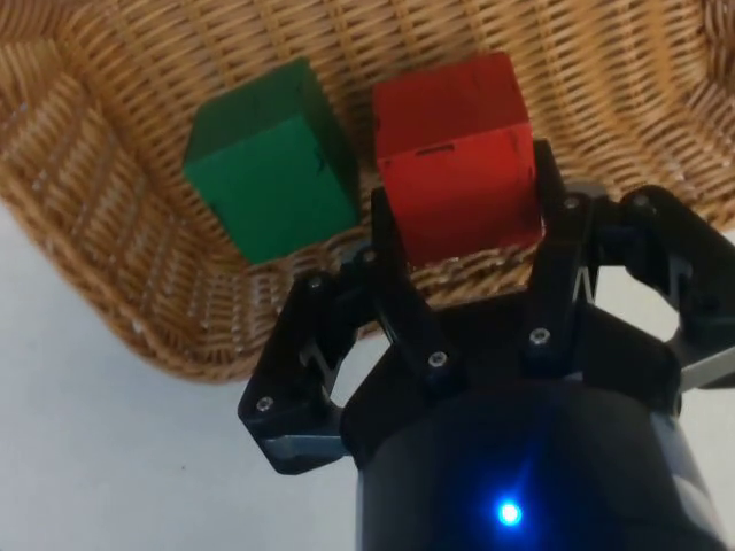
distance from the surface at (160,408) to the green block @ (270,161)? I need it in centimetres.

23.7 cm

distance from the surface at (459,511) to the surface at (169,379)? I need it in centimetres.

33.7 cm

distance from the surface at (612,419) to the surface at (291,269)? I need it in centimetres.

23.2 cm

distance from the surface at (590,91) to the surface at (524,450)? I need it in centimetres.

23.0 cm

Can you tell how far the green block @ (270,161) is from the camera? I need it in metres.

0.248 m

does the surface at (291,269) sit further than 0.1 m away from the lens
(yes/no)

yes

